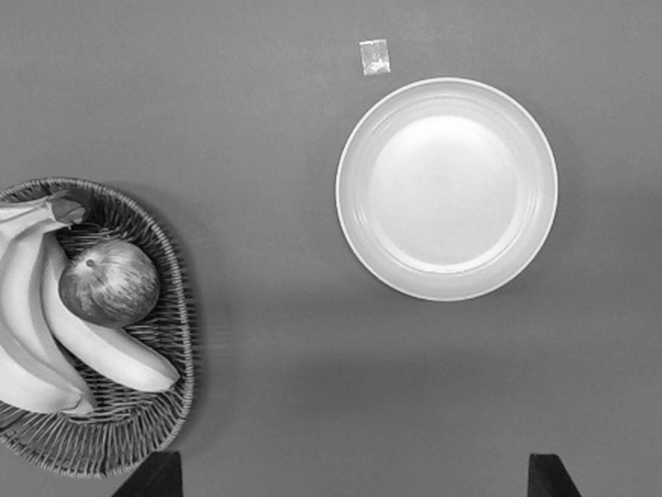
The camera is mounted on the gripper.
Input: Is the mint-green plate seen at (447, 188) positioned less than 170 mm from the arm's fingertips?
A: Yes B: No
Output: B
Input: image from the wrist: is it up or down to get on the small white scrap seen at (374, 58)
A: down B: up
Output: B
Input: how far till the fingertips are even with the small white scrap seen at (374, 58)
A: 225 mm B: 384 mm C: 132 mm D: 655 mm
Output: B
